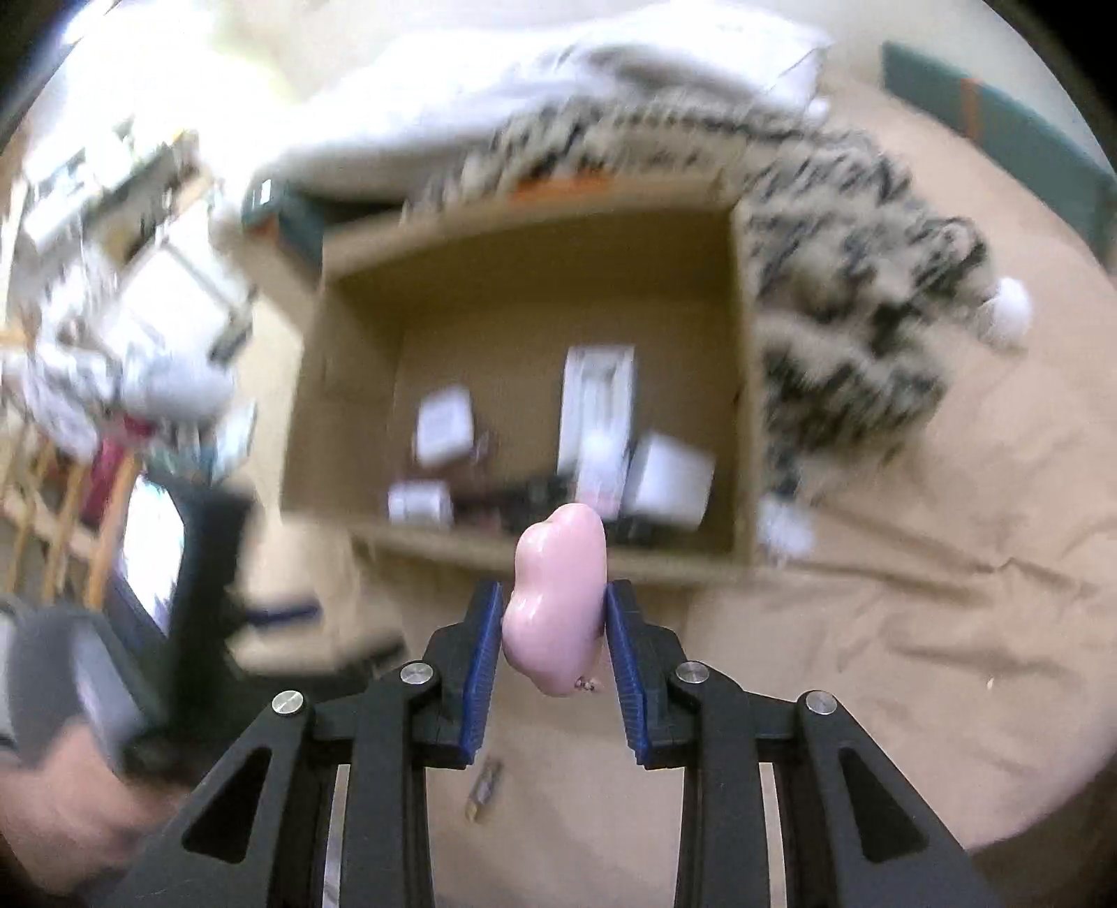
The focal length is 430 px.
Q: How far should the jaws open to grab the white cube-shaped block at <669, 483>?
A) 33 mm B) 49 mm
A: B) 49 mm
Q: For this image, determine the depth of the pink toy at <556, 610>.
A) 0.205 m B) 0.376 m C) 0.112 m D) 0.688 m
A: C) 0.112 m
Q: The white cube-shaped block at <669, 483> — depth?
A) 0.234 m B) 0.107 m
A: A) 0.234 m
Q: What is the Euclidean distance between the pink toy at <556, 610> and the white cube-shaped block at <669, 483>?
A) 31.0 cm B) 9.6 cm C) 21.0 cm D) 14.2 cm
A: D) 14.2 cm
